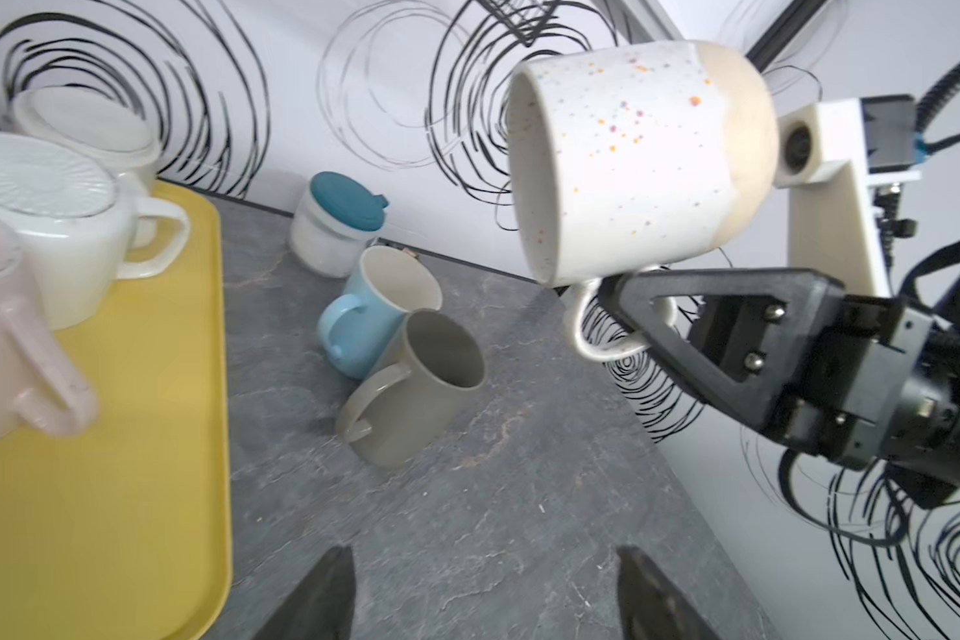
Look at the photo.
To look directly at the white speckled mug seen at (628,156), should a person sharing the camera's viewpoint turn right or left?
Answer: right
If this were one lens of a stereo pair, which would show the larger disparity between left and right images: the white speckled mug seen at (628,156) or the blue mug seen at (366,318)?
Answer: the white speckled mug
Considering only the white speckled mug seen at (628,156) and the blue mug seen at (366,318), is the white speckled mug seen at (628,156) in the foreground or the background?
Answer: the foreground
To come at the white speckled mug seen at (628,156) from its side facing away from the gripper, should you approach it from its left or right, in the camera's view?
Answer: right
